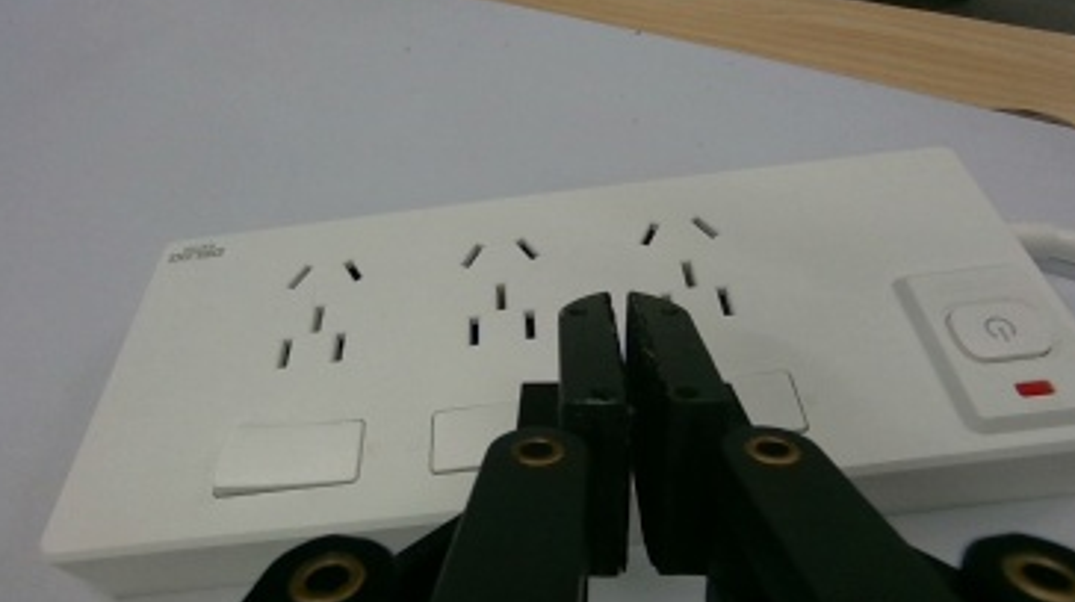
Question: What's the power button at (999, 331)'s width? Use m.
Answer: approximately 0.019 meters

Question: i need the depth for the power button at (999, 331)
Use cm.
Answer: approximately 12.9 centimeters

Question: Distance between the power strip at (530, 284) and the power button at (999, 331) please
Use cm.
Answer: approximately 9.9 centimeters

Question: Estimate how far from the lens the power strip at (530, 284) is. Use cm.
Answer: approximately 15.2 centimeters

